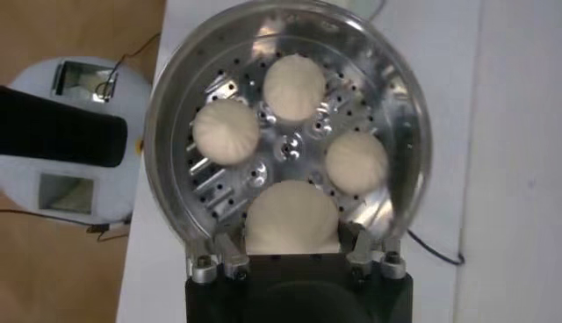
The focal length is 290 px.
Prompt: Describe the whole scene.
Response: A shiny, perforated metal pan with pale, round buns in it sits on a white surface, and a dark gripper reaches in from the bottom edge. On the left, a white base with a black upright part stands over a brown floor. Some thin dark cables are visible around the scene.

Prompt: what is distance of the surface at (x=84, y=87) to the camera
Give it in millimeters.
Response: 1063

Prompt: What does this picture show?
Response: A robot gripper is at a round metal steamer pan holding pale pleated buns, seen from above.

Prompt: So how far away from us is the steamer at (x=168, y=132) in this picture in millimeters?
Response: 337

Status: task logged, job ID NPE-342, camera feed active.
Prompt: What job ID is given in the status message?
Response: NPE-342

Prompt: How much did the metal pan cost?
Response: I can't tell its price from the photo.

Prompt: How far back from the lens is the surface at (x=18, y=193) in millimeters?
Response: 946

